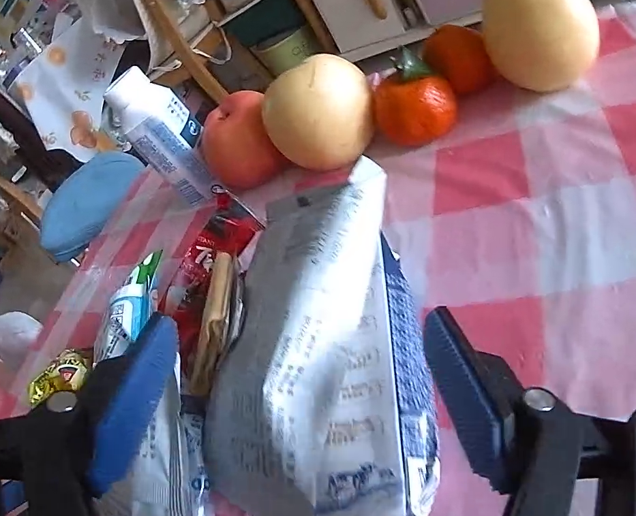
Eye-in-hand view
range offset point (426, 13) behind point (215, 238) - 81.5cm
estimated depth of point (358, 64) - 136.3cm
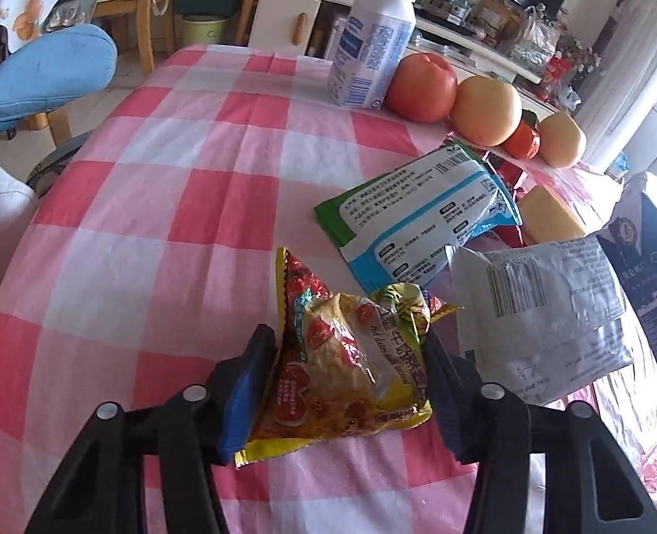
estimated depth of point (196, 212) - 15.6cm
